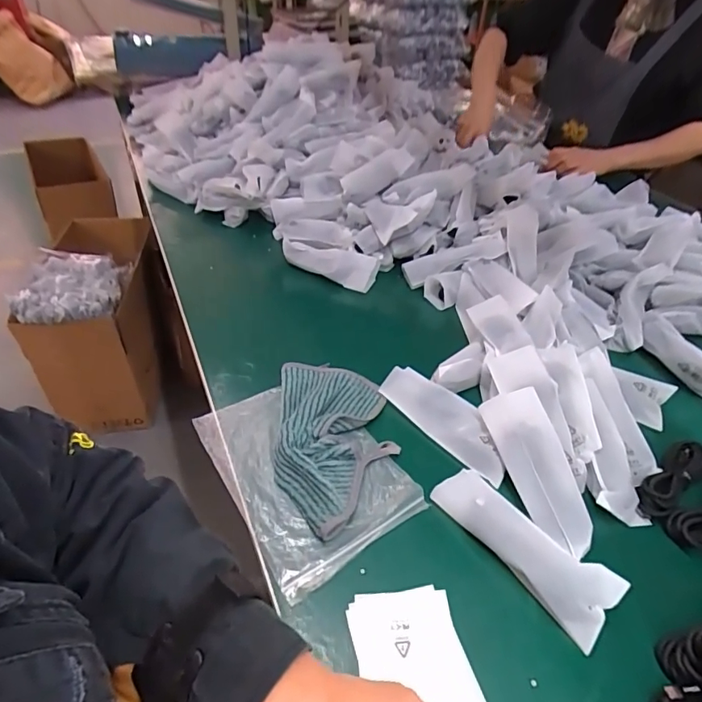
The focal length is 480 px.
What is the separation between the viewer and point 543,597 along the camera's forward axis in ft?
1.231

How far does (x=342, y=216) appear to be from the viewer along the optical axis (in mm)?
792

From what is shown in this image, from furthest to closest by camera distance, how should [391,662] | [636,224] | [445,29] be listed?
[445,29] → [636,224] → [391,662]

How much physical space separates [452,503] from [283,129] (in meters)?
0.742

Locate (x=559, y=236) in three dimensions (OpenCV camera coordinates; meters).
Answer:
(0.291, -0.161, 0.674)

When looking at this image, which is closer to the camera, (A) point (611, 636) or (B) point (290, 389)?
(A) point (611, 636)

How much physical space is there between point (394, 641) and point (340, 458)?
0.528ft

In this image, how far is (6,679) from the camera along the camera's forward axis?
0.572ft

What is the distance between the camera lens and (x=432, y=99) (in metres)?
1.177

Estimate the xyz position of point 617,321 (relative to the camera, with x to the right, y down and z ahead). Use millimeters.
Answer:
(343, -38, 621)

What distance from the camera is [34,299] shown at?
1.106 metres

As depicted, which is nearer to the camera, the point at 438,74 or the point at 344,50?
the point at 344,50

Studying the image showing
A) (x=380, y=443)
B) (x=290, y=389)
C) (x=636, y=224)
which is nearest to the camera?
(x=380, y=443)

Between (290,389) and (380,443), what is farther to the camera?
(290,389)

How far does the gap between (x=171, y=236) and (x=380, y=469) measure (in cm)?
70.7

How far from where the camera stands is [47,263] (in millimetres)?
1215

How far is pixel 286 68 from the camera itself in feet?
2.776

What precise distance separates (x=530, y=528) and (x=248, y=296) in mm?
718

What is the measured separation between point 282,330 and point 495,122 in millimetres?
671

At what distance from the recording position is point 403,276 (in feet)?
2.439

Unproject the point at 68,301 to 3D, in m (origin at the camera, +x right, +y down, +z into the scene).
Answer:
(-0.661, -0.116, 1.131)

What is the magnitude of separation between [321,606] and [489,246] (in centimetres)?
53.3

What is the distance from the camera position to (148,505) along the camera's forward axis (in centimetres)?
31.9
